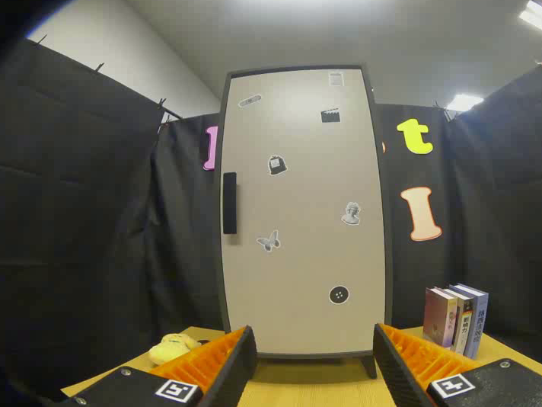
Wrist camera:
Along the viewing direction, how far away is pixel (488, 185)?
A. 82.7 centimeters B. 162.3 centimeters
A
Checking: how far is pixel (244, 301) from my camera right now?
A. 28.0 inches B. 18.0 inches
B
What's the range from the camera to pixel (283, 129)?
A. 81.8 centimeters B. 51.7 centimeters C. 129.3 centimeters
B
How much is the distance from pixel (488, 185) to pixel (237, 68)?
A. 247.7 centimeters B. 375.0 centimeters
A
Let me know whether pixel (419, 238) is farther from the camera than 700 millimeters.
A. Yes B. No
A
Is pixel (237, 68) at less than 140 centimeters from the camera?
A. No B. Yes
A
